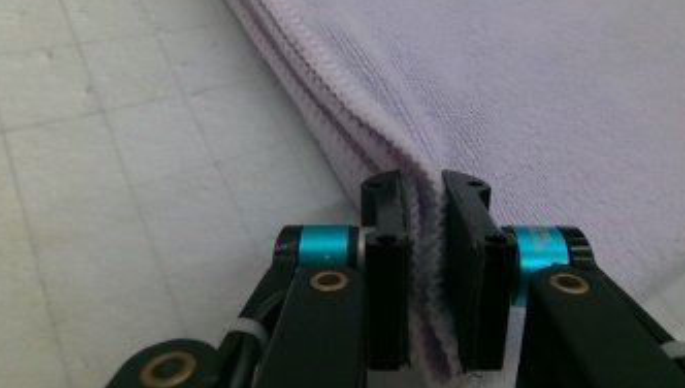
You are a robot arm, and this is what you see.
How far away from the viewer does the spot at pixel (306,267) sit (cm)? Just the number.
7.3
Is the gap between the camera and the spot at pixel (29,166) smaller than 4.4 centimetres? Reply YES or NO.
NO
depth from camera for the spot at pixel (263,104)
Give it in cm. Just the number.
12.6
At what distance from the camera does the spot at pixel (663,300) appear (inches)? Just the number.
4.9
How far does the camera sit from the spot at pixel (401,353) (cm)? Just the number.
7.8
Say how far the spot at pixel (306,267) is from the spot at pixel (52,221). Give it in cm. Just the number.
6.1
